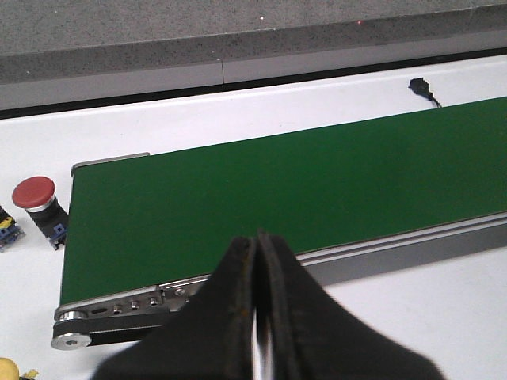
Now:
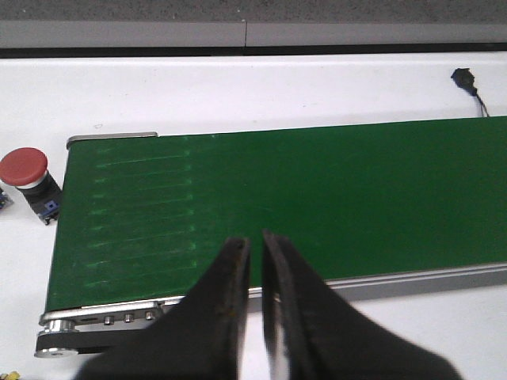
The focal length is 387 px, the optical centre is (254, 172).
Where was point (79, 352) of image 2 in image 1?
[92, 340]
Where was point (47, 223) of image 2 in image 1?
[57, 248]
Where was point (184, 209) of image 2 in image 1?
[179, 209]
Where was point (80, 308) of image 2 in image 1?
[91, 298]
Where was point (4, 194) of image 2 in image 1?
[17, 225]
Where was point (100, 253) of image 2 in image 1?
[106, 253]
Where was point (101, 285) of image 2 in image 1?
[109, 279]
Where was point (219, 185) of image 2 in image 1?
[208, 187]
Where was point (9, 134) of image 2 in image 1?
[19, 177]
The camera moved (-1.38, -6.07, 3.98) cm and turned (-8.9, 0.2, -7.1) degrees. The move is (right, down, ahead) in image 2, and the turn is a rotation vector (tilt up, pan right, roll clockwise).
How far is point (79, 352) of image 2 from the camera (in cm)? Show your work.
Same point in image 1: (92, 340)
Lens distortion: small
Without the rotation = (92, 340) rotated by (8.9, -0.2, 7.1) degrees = (83, 253)
Shift in y = 253 - 352 = -99 px
Pixels from centre = 253 - 172 = 81 px
Depth = (focal length * move down - pixels from centre * move ahead) / shift = (387 * (-6.07) - 81 * 3.98) / (-99) = (-2349.09 - 322.38) / (-99) = -2671.47 / (-99) = 27.0 cm
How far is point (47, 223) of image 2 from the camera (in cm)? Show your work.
Same point in image 1: (57, 248)
Lens distortion: small
Without the rotation = (57, 248) rotated by (8.9, -0.2, 7.1) degrees = (54, 163)
Shift in y = 163 - 223 = -60 px
Pixels from centre = 163 - 172 = -9 px
Depth = (focal length * move down - pixels from centre * move ahead) / shift = (387 * (-6.07) - (-9) * 3.98) / (-60) = (-2349.09 - (-35.82)) / (-60) = -2313.27 / (-60) = 38.6 cm
